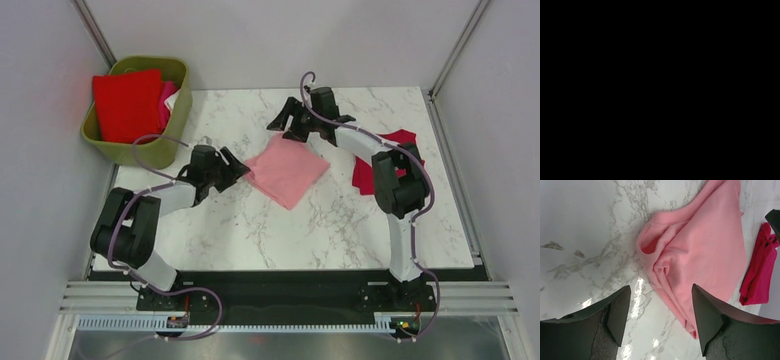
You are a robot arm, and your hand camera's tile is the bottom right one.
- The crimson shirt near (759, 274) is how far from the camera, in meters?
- 0.407 meters.
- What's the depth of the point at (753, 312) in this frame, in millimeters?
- 587 millimeters.
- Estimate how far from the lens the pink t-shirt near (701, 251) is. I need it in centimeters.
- 21.7 centimeters.
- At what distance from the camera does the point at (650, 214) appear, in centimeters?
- 17.1 centimeters.
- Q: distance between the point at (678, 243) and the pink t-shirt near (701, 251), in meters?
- 0.052 meters.
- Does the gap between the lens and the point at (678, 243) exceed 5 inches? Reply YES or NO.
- YES.
